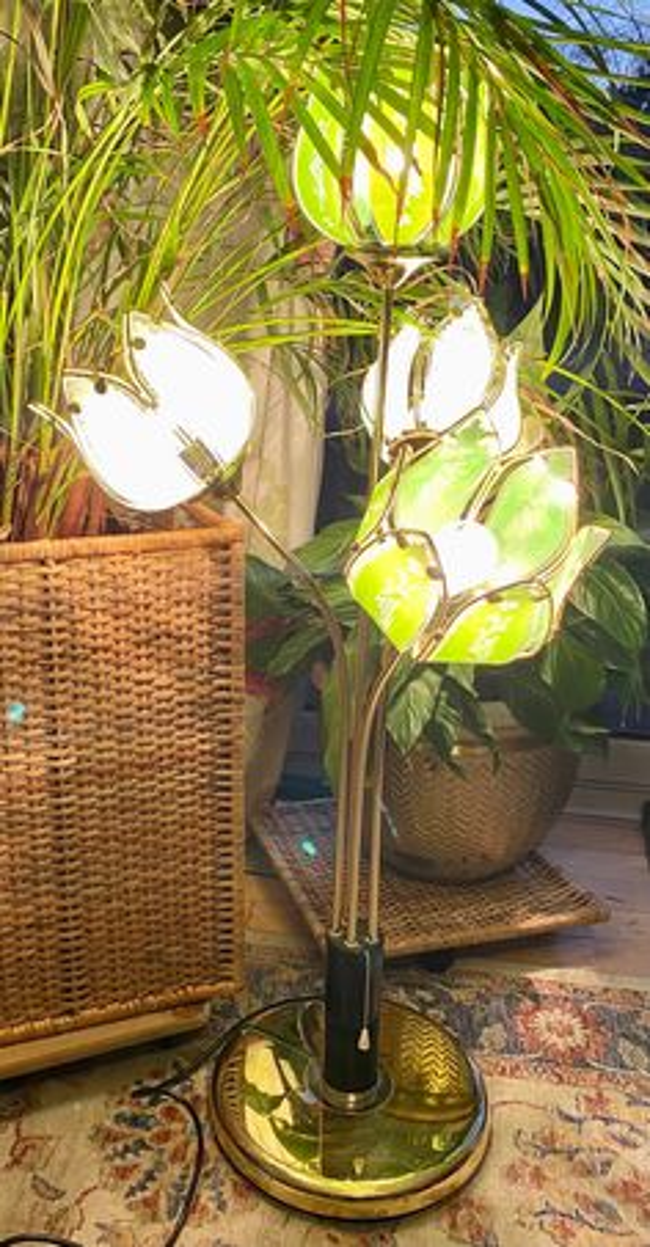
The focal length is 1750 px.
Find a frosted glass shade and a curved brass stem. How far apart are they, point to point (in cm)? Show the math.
Frosted glass shade: at (161, 417), depth ≈ 115.5 cm
Curved brass stem: at (359, 802), depth ≈ 130.0 cm
Gap across the image ≈ 30.0 cm
Depth gap = 130.0 - 115.5 = 14.5 cm
Total distance = sqrt(gap across the image^2 + depth gap^2) = sqrt(30.0^2 + 14.5^2) = 33.3 cm
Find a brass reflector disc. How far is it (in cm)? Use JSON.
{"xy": [345, 1141], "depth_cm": 134.8}
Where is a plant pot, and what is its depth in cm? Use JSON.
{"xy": [472, 807], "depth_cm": 161.1}
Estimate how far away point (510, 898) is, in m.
1.665
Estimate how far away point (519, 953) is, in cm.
164.6
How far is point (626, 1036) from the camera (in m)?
1.526
